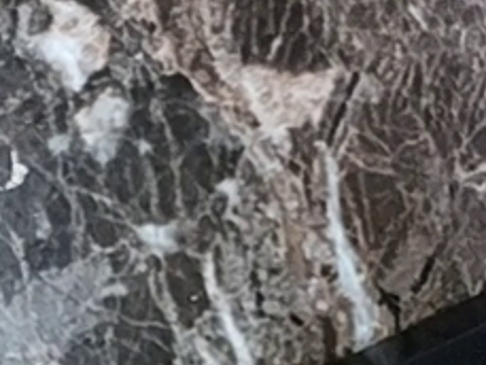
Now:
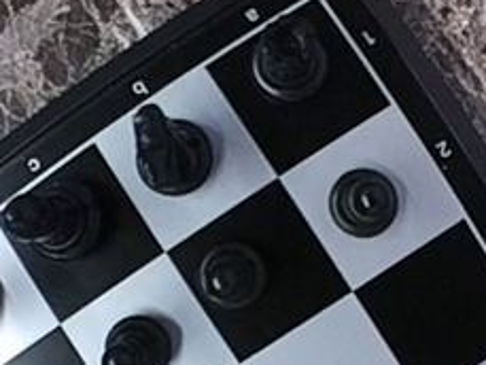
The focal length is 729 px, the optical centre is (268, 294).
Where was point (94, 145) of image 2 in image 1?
out of view
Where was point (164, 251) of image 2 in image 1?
out of view
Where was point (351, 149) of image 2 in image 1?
out of view
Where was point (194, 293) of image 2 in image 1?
out of view
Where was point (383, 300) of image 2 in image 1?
out of view
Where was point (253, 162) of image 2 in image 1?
out of view
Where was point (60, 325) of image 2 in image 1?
out of view
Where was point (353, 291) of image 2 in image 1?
out of view
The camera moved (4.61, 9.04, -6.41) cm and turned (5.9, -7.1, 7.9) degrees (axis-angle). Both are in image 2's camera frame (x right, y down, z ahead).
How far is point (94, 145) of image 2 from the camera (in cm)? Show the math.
In image 1: out of view, so can't triangulate
Estimated depth ~ 16.7 cm
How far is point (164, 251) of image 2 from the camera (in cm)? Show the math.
In image 1: out of view, so can't triangulate
Estimated depth ~ 16.9 cm
